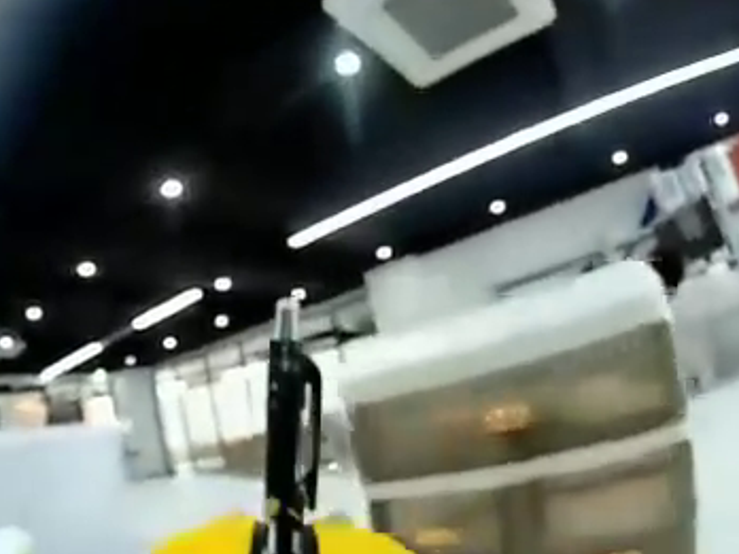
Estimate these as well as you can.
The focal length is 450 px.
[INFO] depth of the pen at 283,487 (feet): 0.3
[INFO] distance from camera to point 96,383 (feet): 15.8
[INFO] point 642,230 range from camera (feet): 13.7
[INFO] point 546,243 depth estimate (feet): 15.5
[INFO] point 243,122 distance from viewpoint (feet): 8.4
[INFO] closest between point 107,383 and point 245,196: point 245,196
